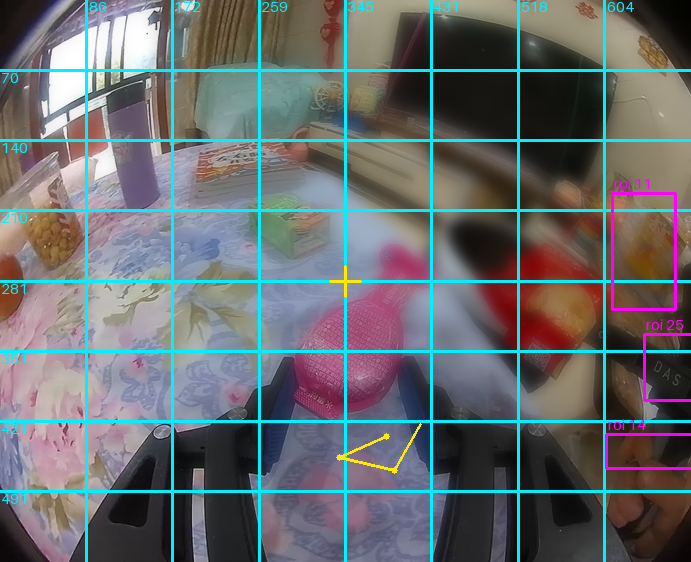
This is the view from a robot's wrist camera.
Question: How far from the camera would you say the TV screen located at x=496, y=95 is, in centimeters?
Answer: Somewhere near 86.1 centimeters.

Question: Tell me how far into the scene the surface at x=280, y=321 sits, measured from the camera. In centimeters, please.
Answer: Somewhere near 20.2 centimeters.

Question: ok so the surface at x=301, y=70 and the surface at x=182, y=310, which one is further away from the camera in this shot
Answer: The surface at x=301, y=70 sits farther back.

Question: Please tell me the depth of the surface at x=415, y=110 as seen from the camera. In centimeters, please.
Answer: The surface at x=415, y=110 sits about 118.9 centimeters away.

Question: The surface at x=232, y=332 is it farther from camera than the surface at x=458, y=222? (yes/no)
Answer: no

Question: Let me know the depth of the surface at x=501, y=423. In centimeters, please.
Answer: It's roughly 16.0 centimeters from the lens.

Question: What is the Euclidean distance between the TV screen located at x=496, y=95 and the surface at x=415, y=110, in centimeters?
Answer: It comes to 47.0 centimeters.

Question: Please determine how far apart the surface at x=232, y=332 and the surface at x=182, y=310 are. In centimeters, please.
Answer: They're about 5.3 centimeters apart.

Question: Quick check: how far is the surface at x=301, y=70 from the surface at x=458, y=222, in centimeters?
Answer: Best guess: 196.2 centimeters.

